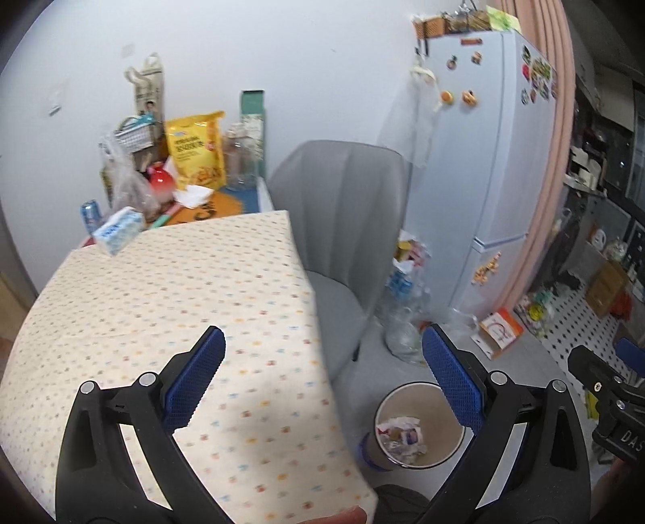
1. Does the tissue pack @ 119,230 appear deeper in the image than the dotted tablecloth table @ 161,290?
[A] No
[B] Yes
[B] Yes
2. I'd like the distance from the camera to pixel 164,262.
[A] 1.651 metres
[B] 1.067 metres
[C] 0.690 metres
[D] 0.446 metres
[D] 0.446 metres
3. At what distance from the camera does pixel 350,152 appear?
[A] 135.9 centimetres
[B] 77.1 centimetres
[B] 77.1 centimetres
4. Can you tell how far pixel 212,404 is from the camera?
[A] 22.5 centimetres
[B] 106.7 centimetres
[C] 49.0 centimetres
[A] 22.5 centimetres
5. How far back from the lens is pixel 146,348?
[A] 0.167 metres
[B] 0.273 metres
[B] 0.273 metres
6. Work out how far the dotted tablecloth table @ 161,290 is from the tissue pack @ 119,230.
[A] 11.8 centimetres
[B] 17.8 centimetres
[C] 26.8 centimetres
[C] 26.8 centimetres
